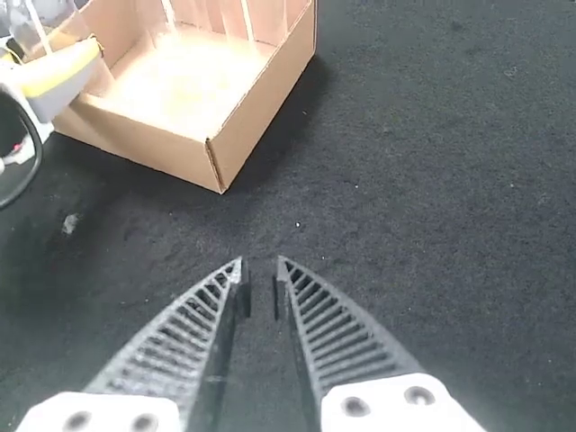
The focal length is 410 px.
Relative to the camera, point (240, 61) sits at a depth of 0.337 m.
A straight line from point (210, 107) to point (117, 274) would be 0.145 m long.
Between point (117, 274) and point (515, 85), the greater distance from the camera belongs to point (515, 85).
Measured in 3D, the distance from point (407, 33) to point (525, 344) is 0.251 m.
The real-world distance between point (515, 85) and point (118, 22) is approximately 0.314 m.
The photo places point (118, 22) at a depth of 0.341 m.
